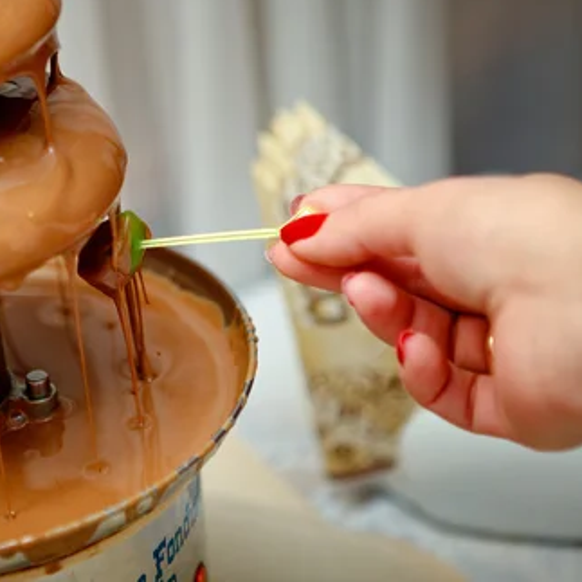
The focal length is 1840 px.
Operator: For a two-finger grasp, how wide is the wooden skewer at (x=211, y=238)?
Robot: 3 millimetres.
Operator: What distance is the wooden skewer at (x=211, y=238) from the camera at?
Robot: 544 millimetres.
